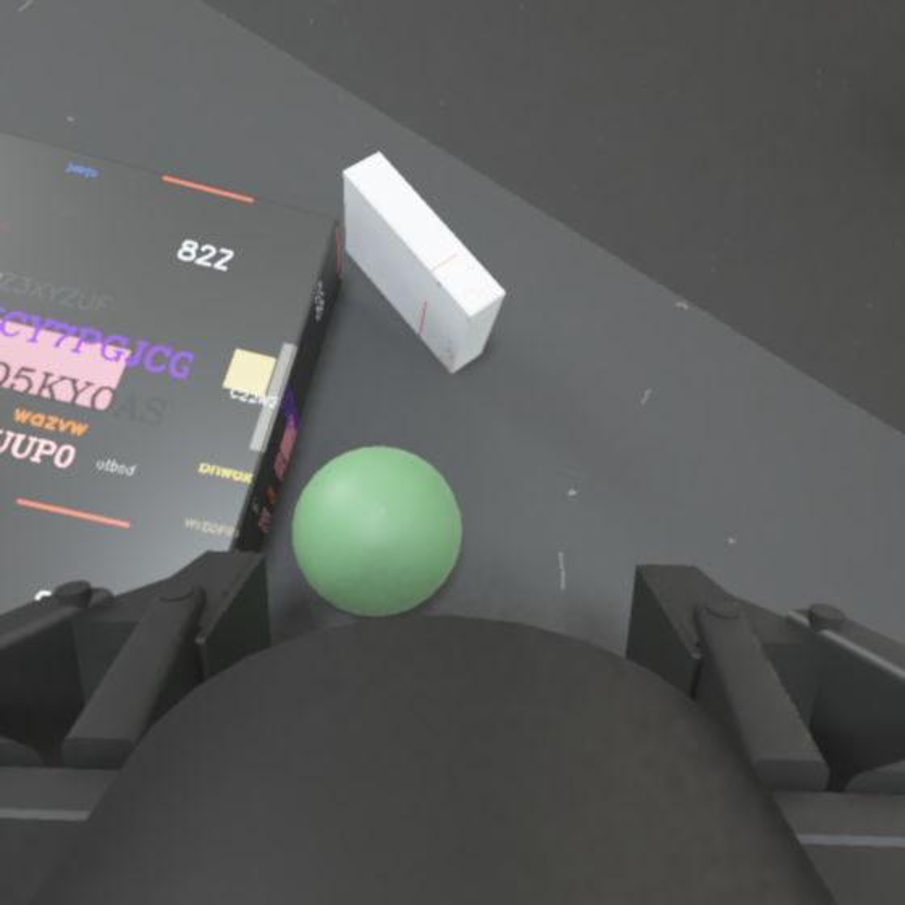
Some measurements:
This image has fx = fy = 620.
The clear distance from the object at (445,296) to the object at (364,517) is 3.8 cm.
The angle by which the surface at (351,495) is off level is 22°.
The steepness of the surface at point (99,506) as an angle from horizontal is 0°.
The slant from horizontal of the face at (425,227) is 0°.
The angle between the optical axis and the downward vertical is 20°.
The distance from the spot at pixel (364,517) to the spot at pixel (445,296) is 6.8 cm.
